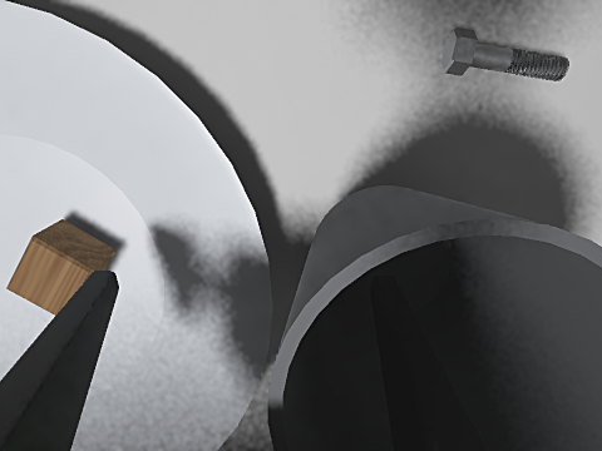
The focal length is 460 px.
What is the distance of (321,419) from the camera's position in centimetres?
12.0

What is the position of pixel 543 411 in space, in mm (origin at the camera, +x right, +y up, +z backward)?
(62, -48, -121)

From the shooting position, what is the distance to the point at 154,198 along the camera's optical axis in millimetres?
165

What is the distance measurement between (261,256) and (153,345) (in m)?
0.067

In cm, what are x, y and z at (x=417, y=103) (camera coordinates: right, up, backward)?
(4.1, 4.3, -16.5)

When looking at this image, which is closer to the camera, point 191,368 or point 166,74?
point 166,74

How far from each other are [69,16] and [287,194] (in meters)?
0.098

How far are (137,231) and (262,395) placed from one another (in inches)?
3.48

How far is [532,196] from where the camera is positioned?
0.175 meters

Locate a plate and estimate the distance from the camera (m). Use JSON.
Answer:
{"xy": [28, 159], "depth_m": 0.164}

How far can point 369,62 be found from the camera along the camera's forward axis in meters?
0.161

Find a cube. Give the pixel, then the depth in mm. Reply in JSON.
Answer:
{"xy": [58, 264], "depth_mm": 151}

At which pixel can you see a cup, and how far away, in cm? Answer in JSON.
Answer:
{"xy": [488, 325], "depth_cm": 15.0}

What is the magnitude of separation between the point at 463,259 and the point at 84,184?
14.1 cm

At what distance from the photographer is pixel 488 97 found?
165mm

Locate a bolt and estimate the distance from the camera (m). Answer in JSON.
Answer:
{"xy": [498, 58], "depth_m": 0.152}

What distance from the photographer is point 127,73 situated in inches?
5.50

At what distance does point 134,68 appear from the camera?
139 millimetres

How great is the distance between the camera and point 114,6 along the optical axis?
0.505 ft
